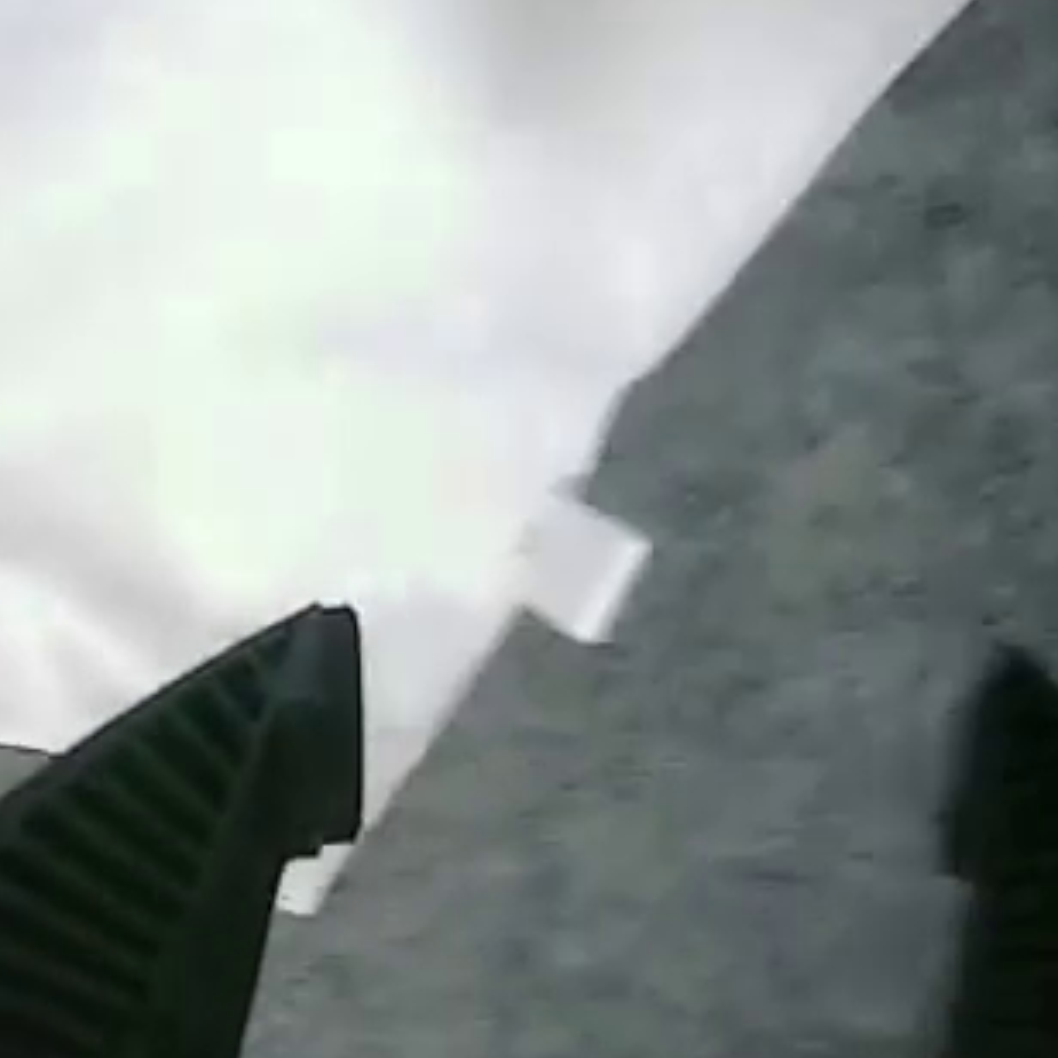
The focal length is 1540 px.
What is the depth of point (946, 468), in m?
0.205
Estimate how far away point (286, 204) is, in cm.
19.1
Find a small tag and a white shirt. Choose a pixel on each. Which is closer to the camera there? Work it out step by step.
Small tag: at (578, 568), depth: about 21.3 cm
White shirt: at (128, 101), depth: about 18.6 cm
Depths: 18.6 < 21.3
Closer: white shirt
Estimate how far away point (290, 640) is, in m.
0.129
